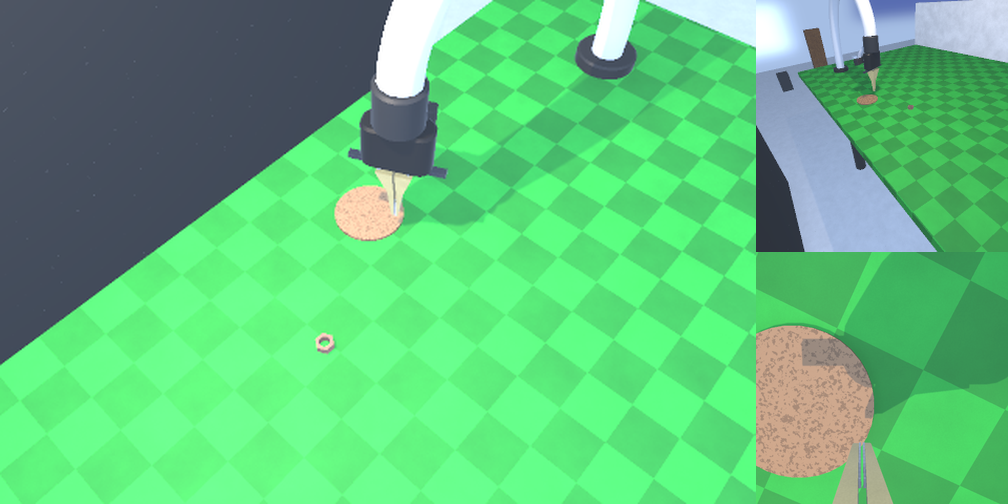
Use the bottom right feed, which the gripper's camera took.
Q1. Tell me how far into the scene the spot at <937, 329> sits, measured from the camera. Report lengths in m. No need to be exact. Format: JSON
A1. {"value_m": 0.13}

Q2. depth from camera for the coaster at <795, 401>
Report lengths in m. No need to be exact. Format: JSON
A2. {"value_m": 0.13}

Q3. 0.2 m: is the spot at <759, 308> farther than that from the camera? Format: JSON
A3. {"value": false}

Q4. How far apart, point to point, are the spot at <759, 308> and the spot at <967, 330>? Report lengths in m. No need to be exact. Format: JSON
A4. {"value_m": 0.12}

